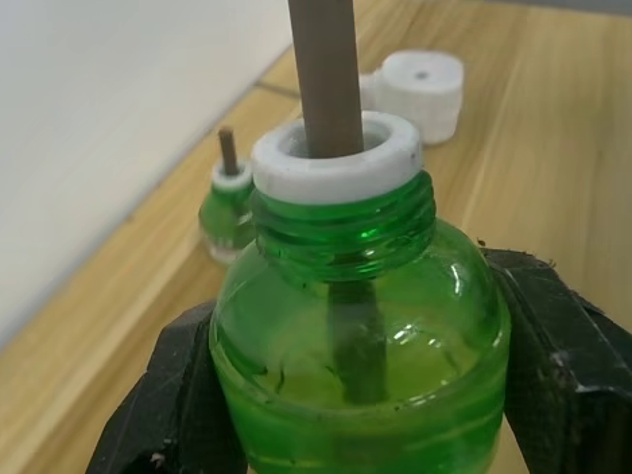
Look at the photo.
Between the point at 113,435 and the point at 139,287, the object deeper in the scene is the point at 139,287.
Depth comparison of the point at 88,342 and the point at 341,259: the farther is the point at 88,342.
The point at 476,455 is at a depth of 3.0 inches.
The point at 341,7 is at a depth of 2.6 inches.
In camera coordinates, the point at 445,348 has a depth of 2.8 inches.
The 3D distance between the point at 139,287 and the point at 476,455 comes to 10.2 inches.
